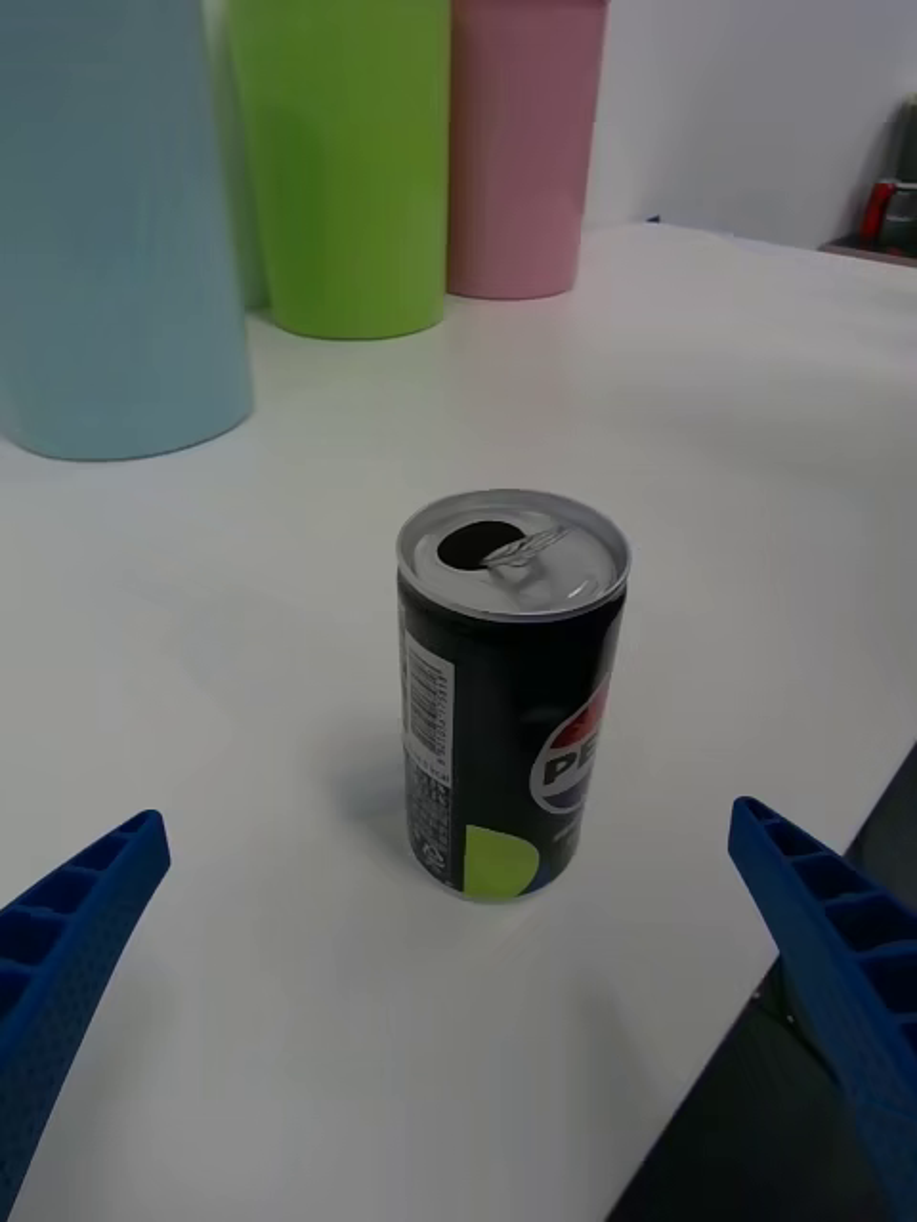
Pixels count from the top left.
Query: For the can near (509, 724), is its width over 2.4 centimetres? Answer yes or no.
Result: Yes.
Query: how long the can near (509, 724) in real life
In cm, please. A rough figure will do. Spell it out.
Result: Eleven centimetres.
Query: For this image, determine the depth of the can near (509, 724). In cm, please. A rough figure will do. Spell it out.
Result: Seventeen centimetres.
